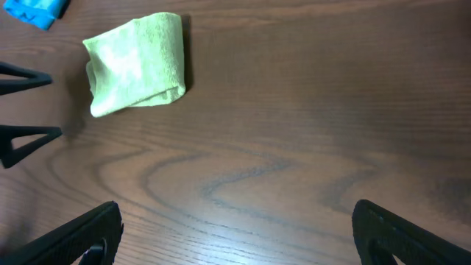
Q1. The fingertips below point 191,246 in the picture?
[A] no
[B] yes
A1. [A]

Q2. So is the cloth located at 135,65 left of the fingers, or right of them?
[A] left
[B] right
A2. [A]

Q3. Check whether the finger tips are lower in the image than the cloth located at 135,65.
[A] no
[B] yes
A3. [B]

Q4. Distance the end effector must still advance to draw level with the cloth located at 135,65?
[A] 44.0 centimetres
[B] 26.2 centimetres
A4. [B]

